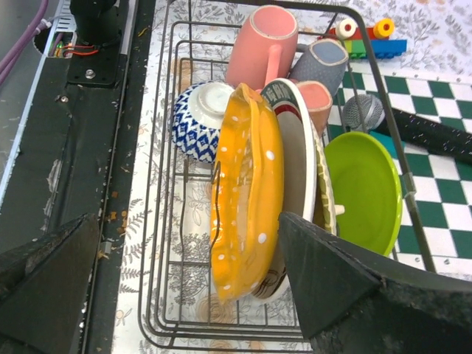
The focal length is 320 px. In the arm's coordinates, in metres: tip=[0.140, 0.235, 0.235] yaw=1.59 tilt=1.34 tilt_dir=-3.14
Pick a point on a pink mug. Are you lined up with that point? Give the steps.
Pink mug: at (265, 47)
Where the gripper would land if lowered vertically: (177, 289)
Gap right in the image: about 0.095 m
Gap up in the image: about 0.249 m
Image right, in the arm's axes = (cos(yaw), sin(yaw)) = (cos(1.59), sin(1.59)) = (-0.019, 1.000)
Image up, in the arm's axes = (-sin(yaw), cos(yaw)) = (-1.000, -0.019)
Move = gap right * image right + gap up * image up = 0.095 * (-0.019, 1.000) + 0.249 * (-1.000, -0.019) = (-0.251, 0.090) m
New position = tip + move = (0.140, 0.235) + (-0.251, 0.090) = (-0.111, 0.325) m
Length of the move = sqrt((-0.251)^2 + 0.090^2) = 0.267 m
Lined up (within 0.02 m)? 0.267 >= 0.02, so no
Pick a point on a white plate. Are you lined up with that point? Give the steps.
White plate: at (280, 92)
Where the gripper would land if lowered vertically: (177, 289)
Gap right in the image: about 0.084 m
Gap up in the image: about 0.140 m
Image right, in the arm's axes = (cos(yaw), sin(yaw)) = (cos(1.59), sin(1.59)) = (-0.019, 1.000)
Image up, in the arm's axes = (-sin(yaw), cos(yaw)) = (-1.000, -0.019)
Move = gap right * image right + gap up * image up = 0.084 * (-0.019, 1.000) + 0.140 * (-1.000, -0.019) = (-0.142, 0.081) m
New position = tip + move = (0.140, 0.235) + (-0.142, 0.081) = (-0.002, 0.316) m
Length of the move = sqrt((-0.142)^2 + 0.081^2) = 0.163 m
Lined up (within 0.02 m)? 0.163 >= 0.02, so no
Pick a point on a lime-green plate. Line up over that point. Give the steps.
Lime-green plate: at (362, 169)
Where the gripper would land if lowered vertically: (177, 289)
Gap right in the image: about 0.172 m
Gap up in the image: about 0.093 m
Image right, in the arm's axes = (cos(yaw), sin(yaw)) = (cos(1.59), sin(1.59)) = (-0.019, 1.000)
Image up, in the arm's axes = (-sin(yaw), cos(yaw)) = (-1.000, -0.019)
Move = gap right * image right + gap up * image up = 0.172 * (-0.019, 1.000) + 0.093 * (-1.000, -0.019) = (-0.096, 0.170) m
New position = tip + move = (0.140, 0.235) + (-0.096, 0.170) = (0.044, 0.405) m
Length of the move = sqrt((-0.096)^2 + 0.170^2) = 0.195 m
Lined up before the move (within 0.02 m)? 0.195 >= 0.02, so no
